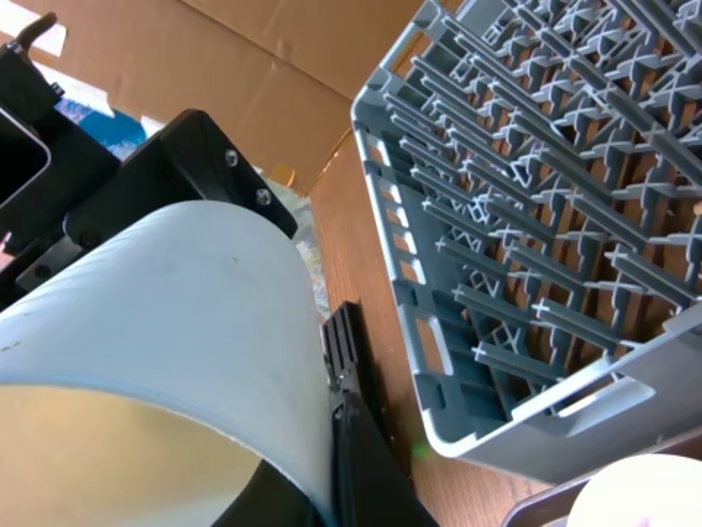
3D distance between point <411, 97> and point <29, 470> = 0.598 meters
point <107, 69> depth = 0.741 meters
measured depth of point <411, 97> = 0.614 meters
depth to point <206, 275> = 0.089 meters
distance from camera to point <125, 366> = 0.059 meters
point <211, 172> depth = 0.159 meters
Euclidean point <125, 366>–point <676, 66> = 0.441 meters
